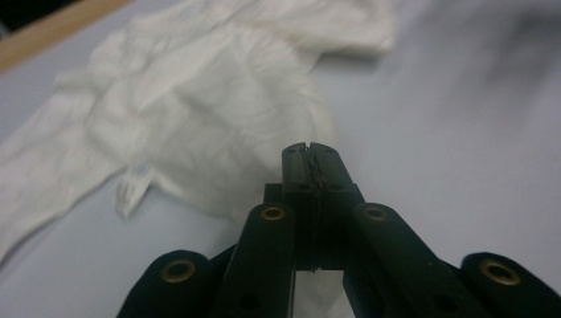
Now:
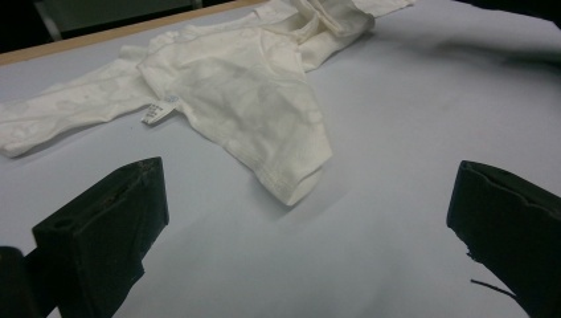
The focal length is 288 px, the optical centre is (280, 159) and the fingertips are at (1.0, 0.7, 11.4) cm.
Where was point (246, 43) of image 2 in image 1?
[218, 51]
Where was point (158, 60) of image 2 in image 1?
[109, 110]
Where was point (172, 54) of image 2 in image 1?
[126, 96]
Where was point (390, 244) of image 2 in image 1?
out of view
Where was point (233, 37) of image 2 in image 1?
[199, 49]
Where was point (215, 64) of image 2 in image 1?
[183, 104]
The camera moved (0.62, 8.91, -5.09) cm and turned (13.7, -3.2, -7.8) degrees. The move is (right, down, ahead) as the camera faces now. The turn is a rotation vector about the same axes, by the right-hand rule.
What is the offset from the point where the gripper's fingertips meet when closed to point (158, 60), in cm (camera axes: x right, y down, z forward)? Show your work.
Match in image 1: (109, 110)
Lens distortion: small
With the camera's turn undone = (109, 110) rotated by (-13.7, 3.2, 7.8) degrees = (136, 159)
Disparity in y = 159 - 60 = 99 px
Pixels from centre = 159 - 159 = 0 px
Depth = (focal length * move down - pixels from centre * move ahead) / disparity = (288 * 8.91 - 0 * (-5.09)) / 99 = (2566.08 - 0) / 99 = 2566.08 / 99 = 25.9 cm
Right of the camera = (x - centre x) * depth / focal length = (158 - 280) * 25.9 / 288 = -11.0 cm
Down from the camera = (y - centre y) * depth / focal length = (60 - 159) * 25.9 / 288 = -8.9 cm
Offset = (right, down, depth) - fingertips = (-11.0, -8.9, 25.9) - (1.0, 0.7, 11.4) = (-12.0, -9.6, 14.5) cm
Would closing now pinch that exact spot? no
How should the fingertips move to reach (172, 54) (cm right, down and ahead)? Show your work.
Match in image 1: (126, 96)
Lens distortion: small
With the camera's turn undone = (126, 96) rotated by (-13.7, 3.2, 7.8) degrees = (155, 148)
Disparity in y = 148 - 54 = 94 px
Pixels from centre = 148 - 159 = -11 px
Depth = (focal length * move down - pixels from centre * move ahead) / disparity = (288 * 8.91 - (-11) * (-5.09)) / 94 = (2566.08 - 55.99) / 94 = 2510.09 / 94 = 26.7 cm
Right of the camera = (x - centre x) * depth / focal length = (172 - 280) * 26.7 / 288 = -10.0 cm
Down from the camera = (y - centre y) * depth / focal length = (54 - 159) * 26.7 / 288 = -9.7 cm
Offset = (right, down, depth) - fingertips = (-10.0, -9.7, 26.7) - (1.0, 0.7, 11.4) = (-11.0, -10.4, 15.3) cm
Would closing now pinch that exact spot? no
